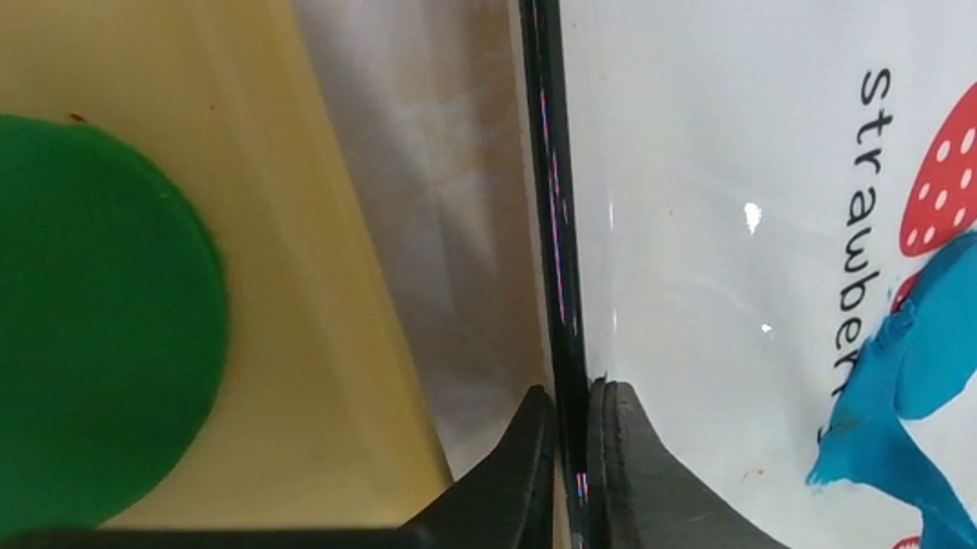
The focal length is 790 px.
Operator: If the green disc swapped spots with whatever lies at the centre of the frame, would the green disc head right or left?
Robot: Right.
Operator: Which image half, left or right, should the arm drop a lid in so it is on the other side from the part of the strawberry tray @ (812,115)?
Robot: Left.
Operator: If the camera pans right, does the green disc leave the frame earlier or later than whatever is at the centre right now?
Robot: Earlier.
